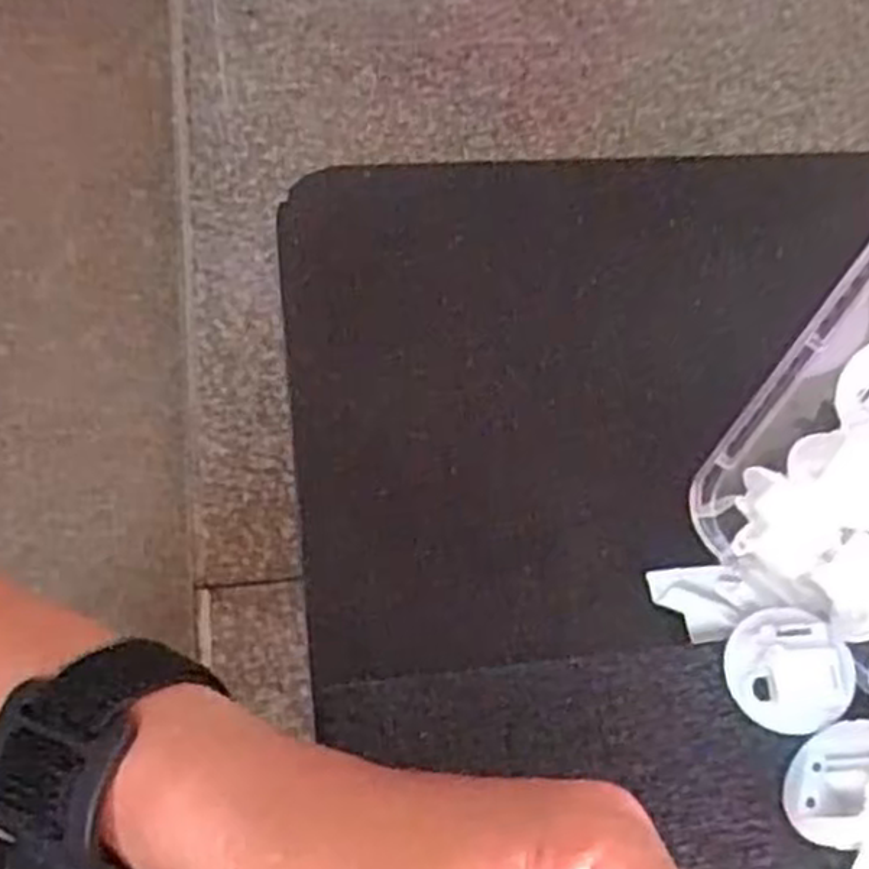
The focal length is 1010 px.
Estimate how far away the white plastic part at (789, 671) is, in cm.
27.2
